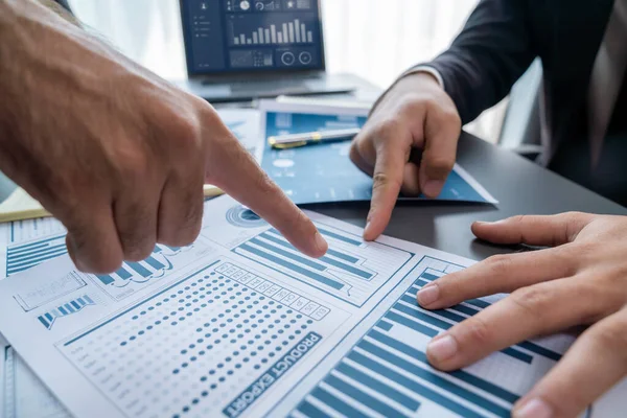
**Question:** Give the true size of the blue document at column 333, row 160 along its longest axis. Roughly is fine.
**Answer:** 27 centimetres

**Question:** From the camera, how far is the white shirt cuff at column 426, row 71? Roughly is fine.
**Answer:** 64 centimetres

